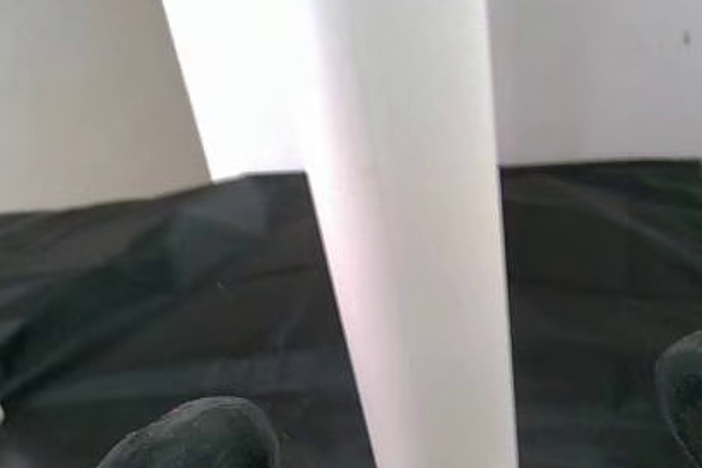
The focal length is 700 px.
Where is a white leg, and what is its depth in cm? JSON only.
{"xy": [399, 90], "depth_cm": 11.0}
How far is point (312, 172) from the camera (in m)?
0.124
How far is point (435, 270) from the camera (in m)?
0.125
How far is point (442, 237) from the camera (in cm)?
12.2
